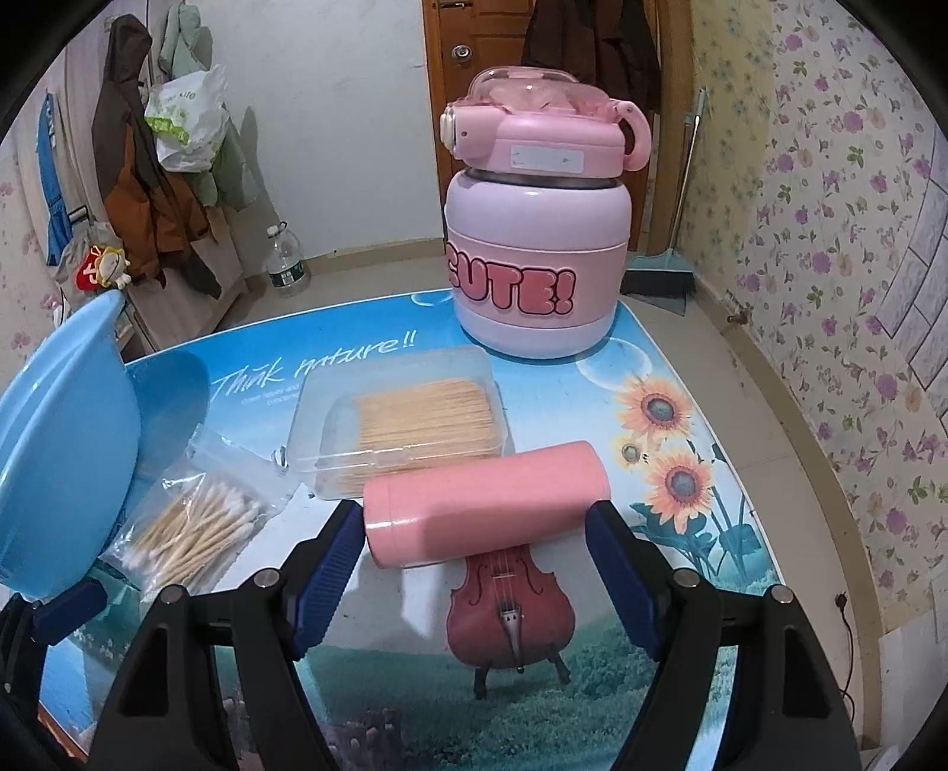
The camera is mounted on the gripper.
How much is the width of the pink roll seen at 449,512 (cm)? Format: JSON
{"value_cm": 3.2}
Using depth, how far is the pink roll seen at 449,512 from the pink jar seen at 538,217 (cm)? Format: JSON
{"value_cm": 12.7}
